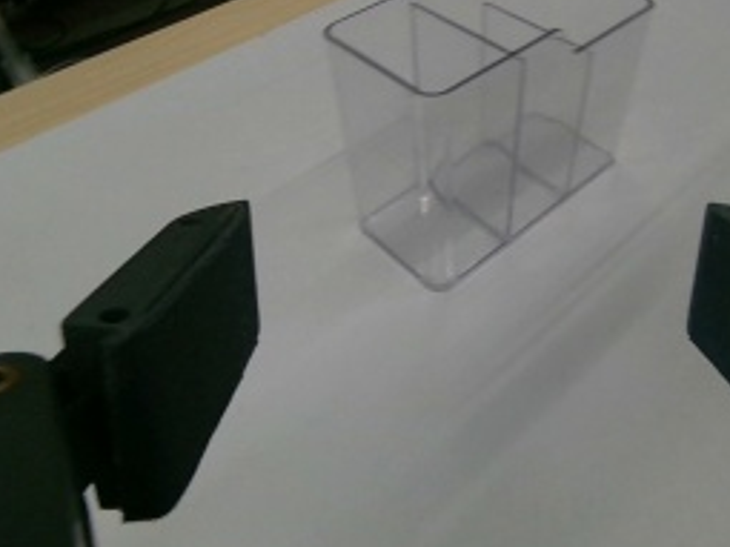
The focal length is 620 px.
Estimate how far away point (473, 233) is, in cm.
25.9
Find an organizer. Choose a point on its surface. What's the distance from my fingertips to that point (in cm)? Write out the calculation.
Where the fingertips would meet: at (491, 245), depth ≈ 11.2 cm
Organizer: at (445, 153), depth ≈ 21.3 cm
Forward = object depth - fingertip depth = 21.3 - 11.2 = 10.1 cm
Right of the fingertips ≈ -0.7 cm
Down from the fingertips ≈ -3.0 cm
Distance = √(forward² + right² + down²) = √(10.1² + (-0.7)² + (-3.0)²) = 10.6 cm
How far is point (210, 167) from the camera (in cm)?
32.8
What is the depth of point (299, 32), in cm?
41.5
